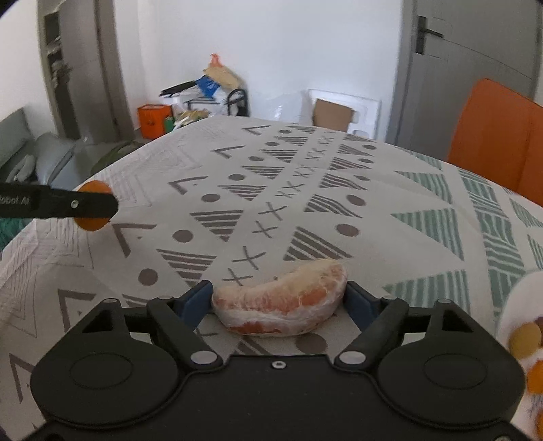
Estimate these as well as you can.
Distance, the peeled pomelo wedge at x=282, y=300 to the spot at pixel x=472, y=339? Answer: Approx. 89 mm
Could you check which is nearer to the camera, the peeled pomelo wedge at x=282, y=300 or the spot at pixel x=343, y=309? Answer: The peeled pomelo wedge at x=282, y=300
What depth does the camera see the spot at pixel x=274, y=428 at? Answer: Approx. 35 mm
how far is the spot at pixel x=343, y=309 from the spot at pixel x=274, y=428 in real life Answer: Approx. 128 mm
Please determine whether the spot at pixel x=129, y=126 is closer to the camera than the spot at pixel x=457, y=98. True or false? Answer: False
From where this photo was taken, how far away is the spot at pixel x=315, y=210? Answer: Approx. 228 mm
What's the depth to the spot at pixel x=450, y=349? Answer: Approx. 51 mm
